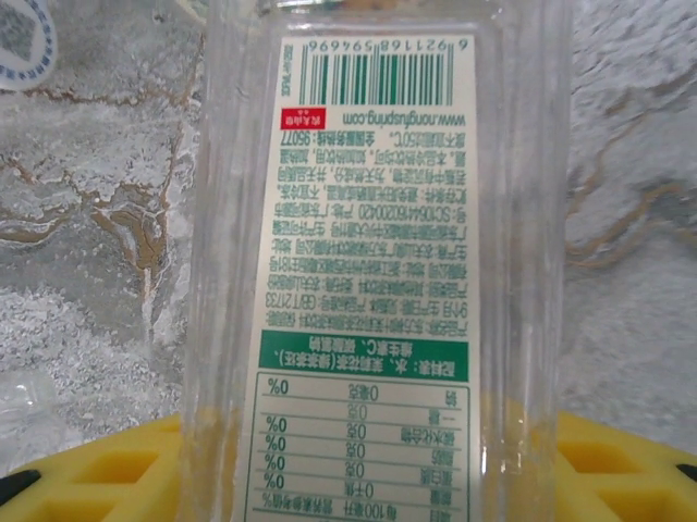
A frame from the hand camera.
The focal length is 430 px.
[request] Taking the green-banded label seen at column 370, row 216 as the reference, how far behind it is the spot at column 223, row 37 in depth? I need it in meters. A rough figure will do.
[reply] The spot at column 223, row 37 sits 0.07m further back.
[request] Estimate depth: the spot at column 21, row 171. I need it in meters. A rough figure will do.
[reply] Estimated at 0.14m.
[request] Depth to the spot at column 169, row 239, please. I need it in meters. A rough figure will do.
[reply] Approximately 0.13m.
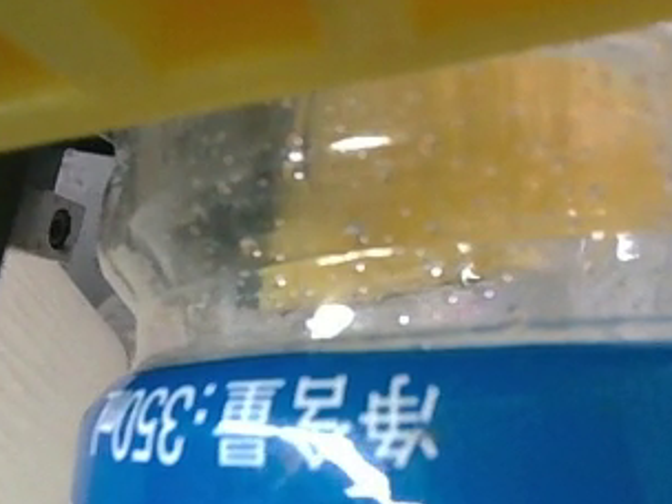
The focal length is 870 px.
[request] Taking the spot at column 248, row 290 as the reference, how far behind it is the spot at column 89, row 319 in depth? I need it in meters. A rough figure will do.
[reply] The spot at column 89, row 319 sits 0.45m further back.
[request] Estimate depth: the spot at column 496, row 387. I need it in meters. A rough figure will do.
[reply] Estimated at 0.05m.
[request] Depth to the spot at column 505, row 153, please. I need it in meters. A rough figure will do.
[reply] Approximately 0.06m.
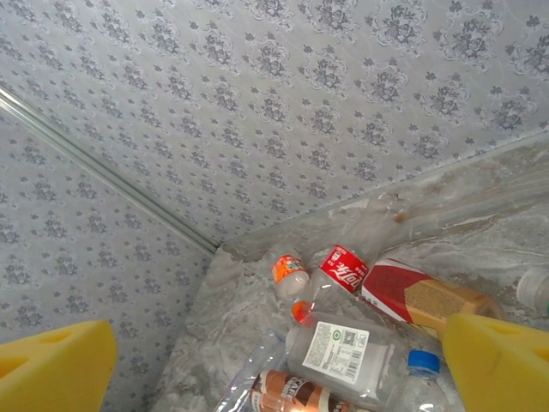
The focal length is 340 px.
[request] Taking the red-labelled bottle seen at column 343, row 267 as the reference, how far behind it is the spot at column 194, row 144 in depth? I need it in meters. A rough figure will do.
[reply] The spot at column 194, row 144 sits 0.21m further back.
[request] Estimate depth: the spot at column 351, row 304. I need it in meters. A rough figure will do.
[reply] Estimated at 0.50m.
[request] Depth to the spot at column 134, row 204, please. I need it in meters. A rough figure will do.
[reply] Approximately 0.88m.
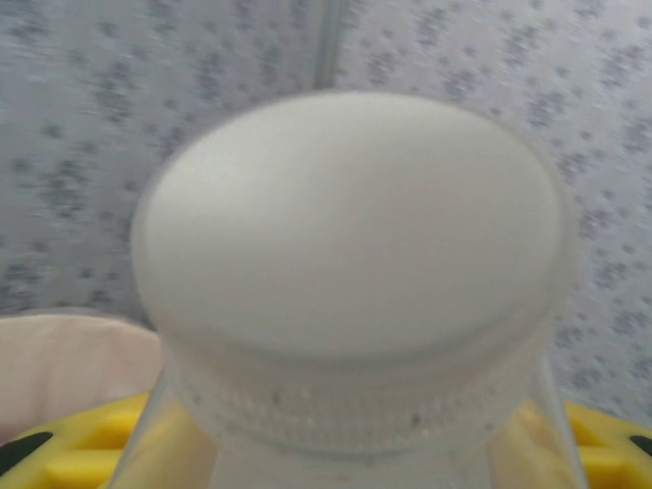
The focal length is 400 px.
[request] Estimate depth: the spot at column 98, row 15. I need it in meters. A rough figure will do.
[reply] Estimated at 0.28m.
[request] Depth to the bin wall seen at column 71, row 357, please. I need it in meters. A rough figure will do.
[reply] Approximately 0.29m.
